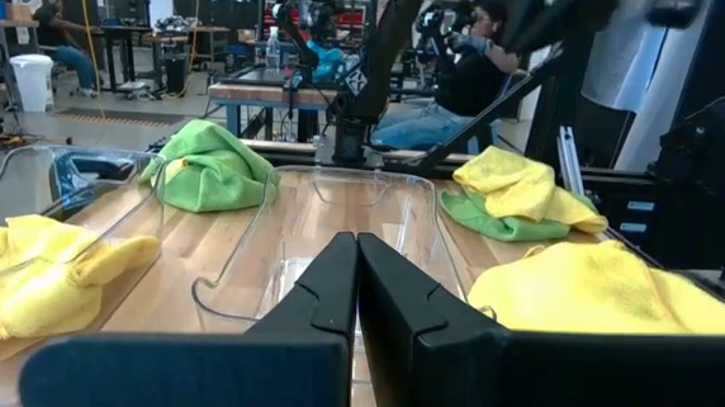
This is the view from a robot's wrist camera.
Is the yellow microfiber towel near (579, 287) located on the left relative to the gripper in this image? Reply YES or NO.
NO
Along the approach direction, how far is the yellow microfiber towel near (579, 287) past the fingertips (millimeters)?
166 mm
